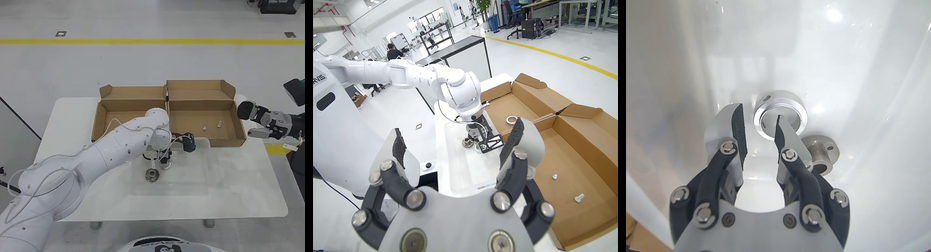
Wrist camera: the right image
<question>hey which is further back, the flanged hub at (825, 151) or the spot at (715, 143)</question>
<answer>the flanged hub at (825, 151)</answer>
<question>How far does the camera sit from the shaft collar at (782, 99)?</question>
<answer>~12.7 cm</answer>
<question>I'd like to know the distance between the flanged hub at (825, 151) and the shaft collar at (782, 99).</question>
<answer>~7.7 cm</answer>
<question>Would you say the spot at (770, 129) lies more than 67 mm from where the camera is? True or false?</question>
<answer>true</answer>
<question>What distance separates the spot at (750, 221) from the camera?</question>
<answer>~5.9 cm</answer>
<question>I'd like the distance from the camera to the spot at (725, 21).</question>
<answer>~9.4 cm</answer>
